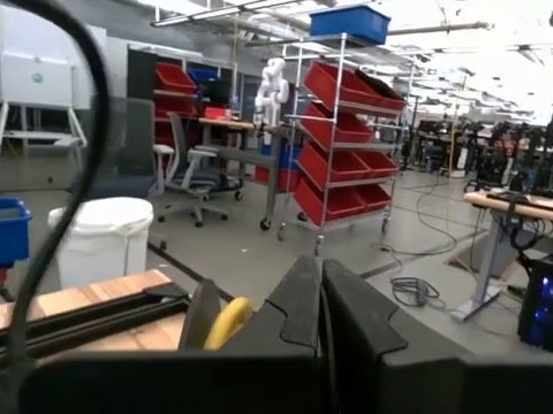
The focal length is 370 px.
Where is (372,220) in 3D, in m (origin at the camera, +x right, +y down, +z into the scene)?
(1.093, 0.150, 4.208)

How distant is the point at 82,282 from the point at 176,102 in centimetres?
299.1

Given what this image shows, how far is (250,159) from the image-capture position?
3.554 metres

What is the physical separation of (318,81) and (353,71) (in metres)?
0.334

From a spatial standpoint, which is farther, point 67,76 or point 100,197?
point 67,76

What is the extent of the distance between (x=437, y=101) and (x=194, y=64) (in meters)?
3.429

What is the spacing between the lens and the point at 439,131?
18.156 ft

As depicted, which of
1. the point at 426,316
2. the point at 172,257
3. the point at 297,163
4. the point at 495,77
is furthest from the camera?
the point at 495,77

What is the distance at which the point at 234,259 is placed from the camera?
283.3 centimetres

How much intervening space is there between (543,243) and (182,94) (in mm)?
3565

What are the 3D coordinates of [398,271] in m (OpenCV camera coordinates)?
(0.945, 0.506, 2.869)

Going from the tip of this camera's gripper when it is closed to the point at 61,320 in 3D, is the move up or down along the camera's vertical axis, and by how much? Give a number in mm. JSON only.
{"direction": "down", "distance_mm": 151}

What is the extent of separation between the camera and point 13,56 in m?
3.451

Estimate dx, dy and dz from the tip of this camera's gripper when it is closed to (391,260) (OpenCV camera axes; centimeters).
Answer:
(94.9, 43.0, 299.2)

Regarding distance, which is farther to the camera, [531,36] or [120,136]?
[531,36]

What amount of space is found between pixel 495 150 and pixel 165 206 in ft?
15.125

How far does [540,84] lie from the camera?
475.1 centimetres

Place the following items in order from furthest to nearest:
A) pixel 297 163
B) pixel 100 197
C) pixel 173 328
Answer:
pixel 297 163 → pixel 100 197 → pixel 173 328

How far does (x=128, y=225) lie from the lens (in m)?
1.578

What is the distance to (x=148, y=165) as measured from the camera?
111.41 inches

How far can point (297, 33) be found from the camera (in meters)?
5.157

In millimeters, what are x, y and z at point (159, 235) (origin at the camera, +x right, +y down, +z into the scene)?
(-980, 237, 3144)

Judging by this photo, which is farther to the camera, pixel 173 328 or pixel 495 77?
pixel 495 77

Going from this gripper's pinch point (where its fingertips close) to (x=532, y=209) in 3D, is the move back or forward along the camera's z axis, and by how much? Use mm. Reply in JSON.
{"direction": "forward", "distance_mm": 1731}

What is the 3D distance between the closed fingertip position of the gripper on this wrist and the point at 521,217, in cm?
223.5

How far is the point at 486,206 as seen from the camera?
1.987 meters

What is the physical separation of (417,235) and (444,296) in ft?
4.463
